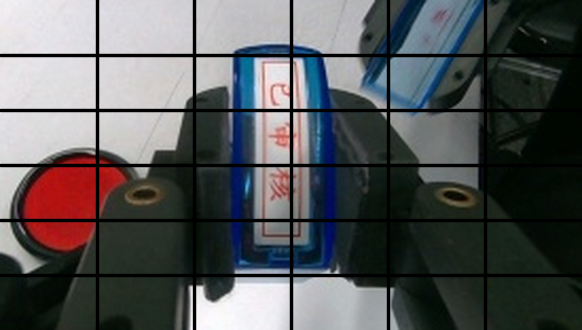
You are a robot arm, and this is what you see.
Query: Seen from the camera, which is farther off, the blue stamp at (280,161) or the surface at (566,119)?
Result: The surface at (566,119).
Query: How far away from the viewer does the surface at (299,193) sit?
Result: 10.1 centimetres.
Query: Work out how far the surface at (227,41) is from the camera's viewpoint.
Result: 33.0 centimetres.
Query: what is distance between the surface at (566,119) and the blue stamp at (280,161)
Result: 41.4 centimetres.
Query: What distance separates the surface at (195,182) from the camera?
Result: 8.4 centimetres.
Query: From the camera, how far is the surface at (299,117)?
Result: 10.3 centimetres.
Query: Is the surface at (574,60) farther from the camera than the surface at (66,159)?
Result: Yes.
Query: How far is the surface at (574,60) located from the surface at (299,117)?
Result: 37.5 centimetres.
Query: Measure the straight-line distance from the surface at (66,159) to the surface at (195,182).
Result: 19.1 centimetres.
